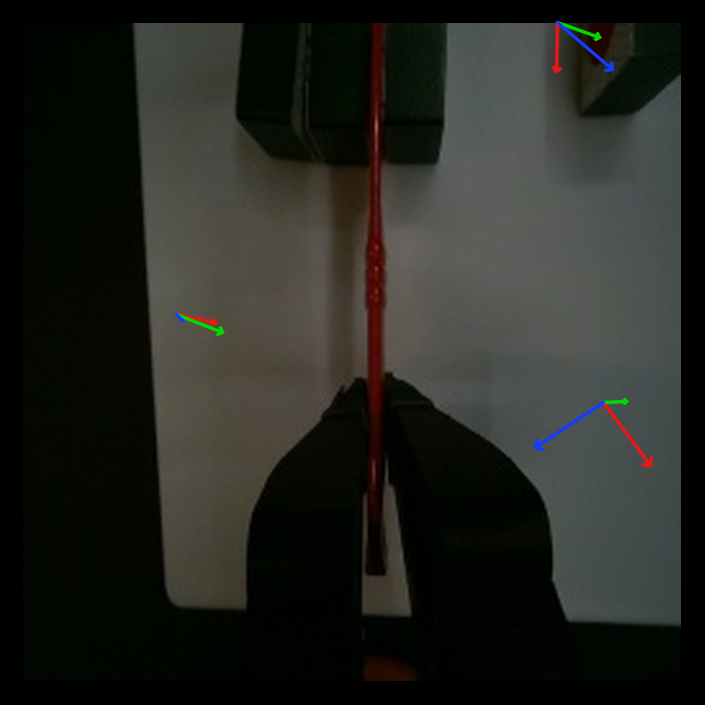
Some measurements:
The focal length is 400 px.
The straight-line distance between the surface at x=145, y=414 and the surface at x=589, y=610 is 19.7 cm.
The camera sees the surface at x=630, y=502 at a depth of 15.5 cm.
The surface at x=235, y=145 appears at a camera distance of 16.2 cm.
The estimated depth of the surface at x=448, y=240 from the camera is 15.5 cm.
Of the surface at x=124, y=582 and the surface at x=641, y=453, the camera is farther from the surface at x=124, y=582.
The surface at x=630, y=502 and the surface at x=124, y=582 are 21.9 cm apart.
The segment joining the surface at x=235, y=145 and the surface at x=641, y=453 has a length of 18.4 cm.
